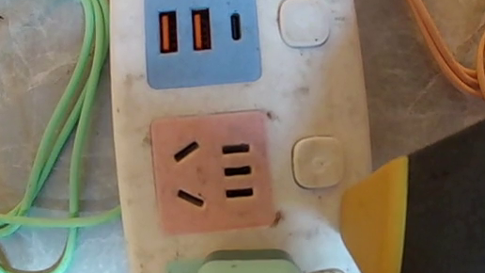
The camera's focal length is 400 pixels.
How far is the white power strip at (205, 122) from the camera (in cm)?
12.1
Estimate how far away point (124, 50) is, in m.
0.114
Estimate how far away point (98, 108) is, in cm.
14.6
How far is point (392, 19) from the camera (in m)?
0.150
